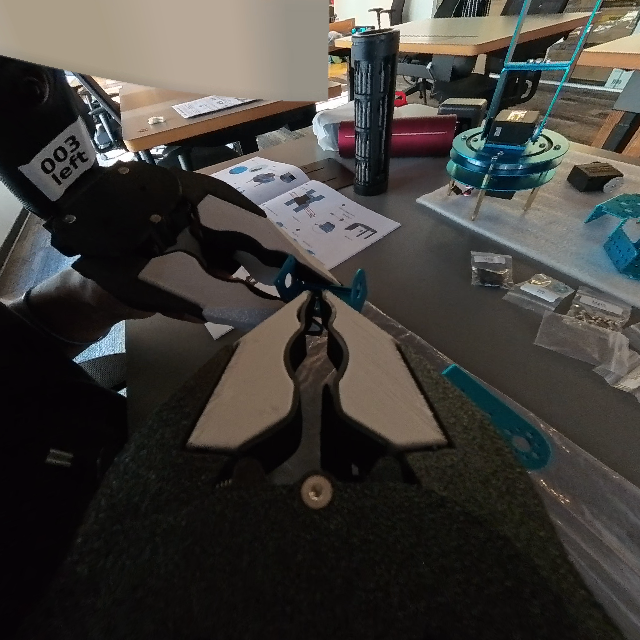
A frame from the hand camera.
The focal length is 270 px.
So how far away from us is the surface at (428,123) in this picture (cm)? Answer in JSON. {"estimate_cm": 45.7}
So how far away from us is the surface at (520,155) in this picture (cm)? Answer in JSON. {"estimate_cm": 29.6}
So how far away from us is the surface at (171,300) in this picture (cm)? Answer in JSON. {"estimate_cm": 14.1}
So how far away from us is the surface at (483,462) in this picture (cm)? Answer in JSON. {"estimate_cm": 6.0}
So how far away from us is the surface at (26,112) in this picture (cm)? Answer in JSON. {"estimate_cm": 11.0}
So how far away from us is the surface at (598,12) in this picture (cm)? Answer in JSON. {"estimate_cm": 248.0}
